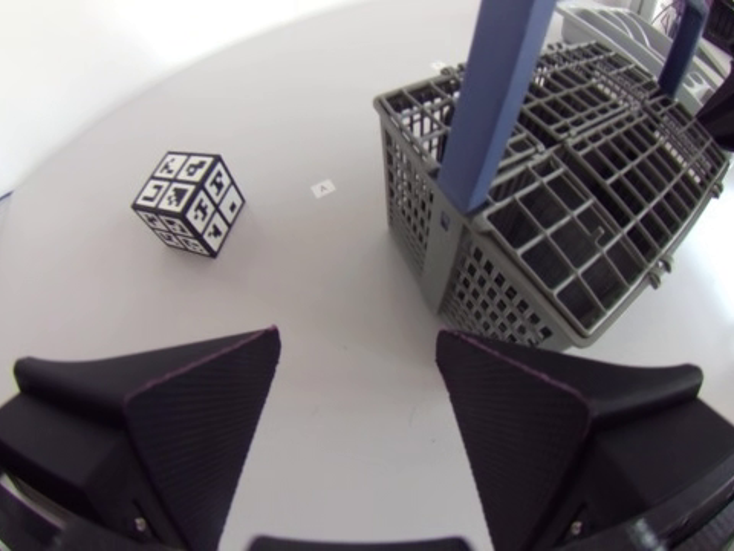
the spot at pixel (x=285, y=518) camera distance:
17.7 cm
closest to lens, the spot at pixel (x=539, y=92) or the spot at pixel (x=173, y=312):
the spot at pixel (x=539, y=92)
camera-to-spot at pixel (x=376, y=166) distance:
29.4 cm
